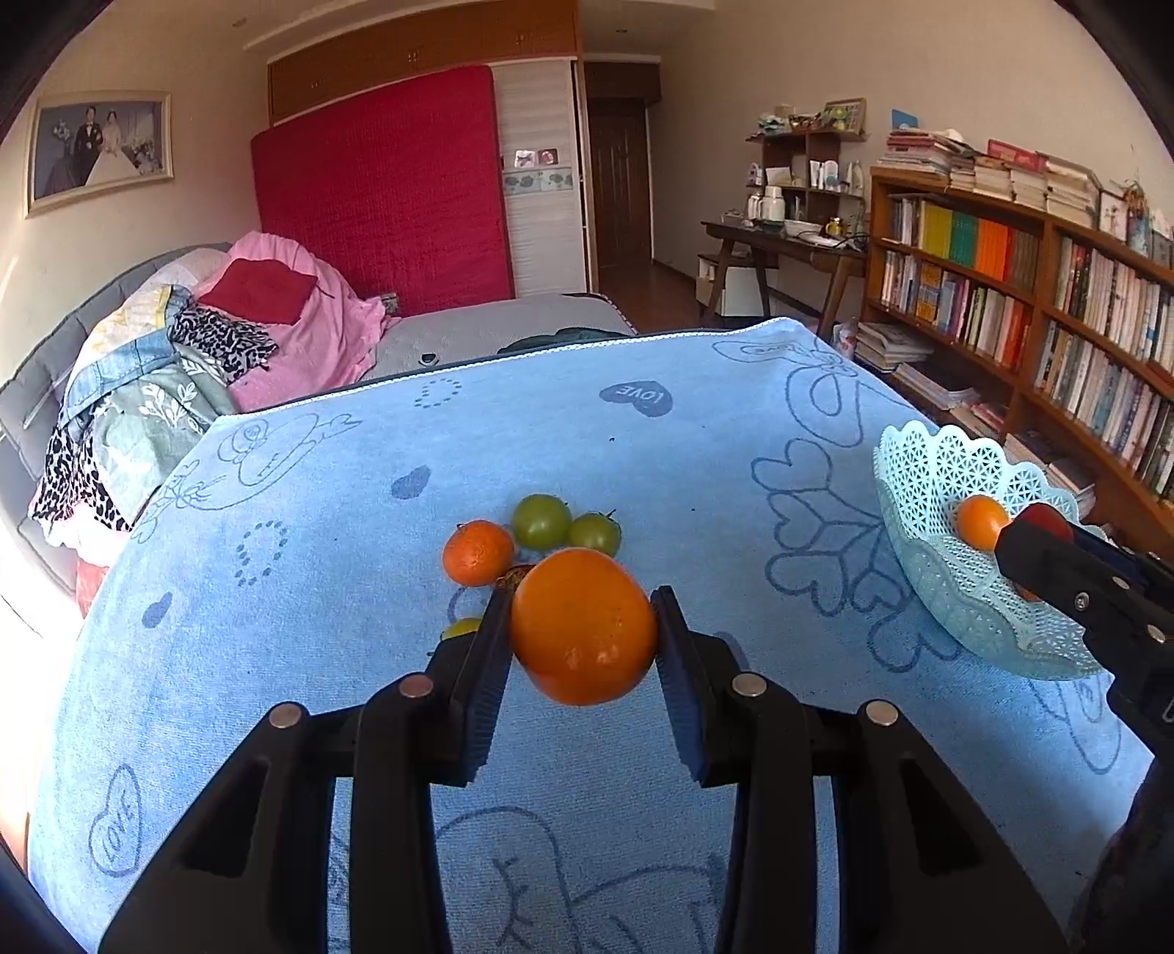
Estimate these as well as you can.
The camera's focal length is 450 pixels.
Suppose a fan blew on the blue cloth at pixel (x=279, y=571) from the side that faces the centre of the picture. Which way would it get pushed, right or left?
Left
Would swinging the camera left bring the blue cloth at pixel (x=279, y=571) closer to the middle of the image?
Yes
